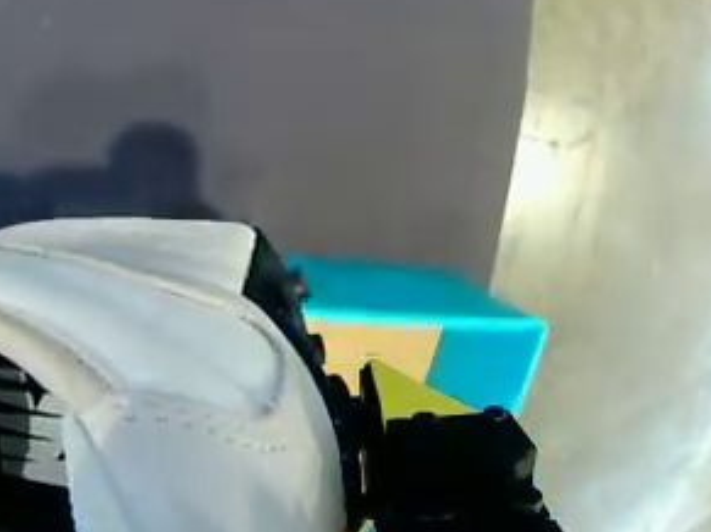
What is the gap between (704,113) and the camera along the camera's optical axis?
5.853ft

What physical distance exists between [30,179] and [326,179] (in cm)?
24.9

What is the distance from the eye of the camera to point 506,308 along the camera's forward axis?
0.41 metres

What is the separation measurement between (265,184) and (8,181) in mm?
216

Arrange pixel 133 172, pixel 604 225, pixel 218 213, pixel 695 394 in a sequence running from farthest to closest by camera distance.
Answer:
pixel 695 394, pixel 604 225, pixel 218 213, pixel 133 172

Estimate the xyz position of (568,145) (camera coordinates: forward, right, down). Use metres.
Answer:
(1.510, 0.683, -0.362)

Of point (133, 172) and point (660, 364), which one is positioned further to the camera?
point (660, 364)

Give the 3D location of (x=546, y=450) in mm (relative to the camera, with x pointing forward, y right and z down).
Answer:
(1943, 784, 787)

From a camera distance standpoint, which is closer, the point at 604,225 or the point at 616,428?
the point at 604,225

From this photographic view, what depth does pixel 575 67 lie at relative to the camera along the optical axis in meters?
1.44

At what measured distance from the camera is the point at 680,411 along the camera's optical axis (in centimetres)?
239.2

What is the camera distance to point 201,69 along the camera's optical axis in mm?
370

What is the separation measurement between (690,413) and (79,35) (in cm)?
323.4

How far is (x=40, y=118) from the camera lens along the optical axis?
0.33 m

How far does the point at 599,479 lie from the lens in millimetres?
2231

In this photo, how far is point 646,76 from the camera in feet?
5.18

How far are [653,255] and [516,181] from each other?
2.825 feet
